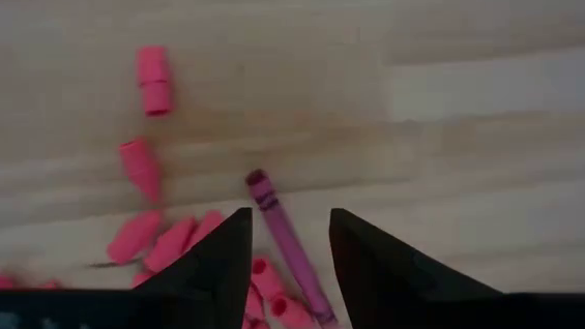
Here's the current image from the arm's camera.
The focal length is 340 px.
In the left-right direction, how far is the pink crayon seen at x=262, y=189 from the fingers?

Left: 1.0 centimeters

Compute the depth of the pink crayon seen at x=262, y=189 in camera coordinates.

13.5 centimeters

